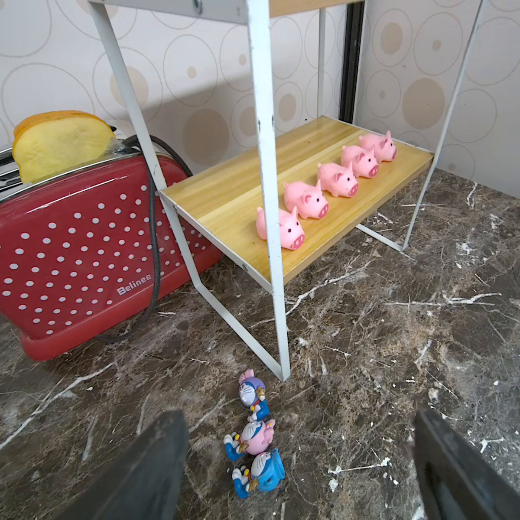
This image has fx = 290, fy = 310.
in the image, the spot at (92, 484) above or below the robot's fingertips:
below
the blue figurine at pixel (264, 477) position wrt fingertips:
30 millimetres left, then 196 millimetres down, then 89 millimetres forward
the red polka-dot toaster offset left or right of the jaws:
263 millimetres left
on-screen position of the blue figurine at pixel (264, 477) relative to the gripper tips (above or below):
below
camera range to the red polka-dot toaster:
306 millimetres
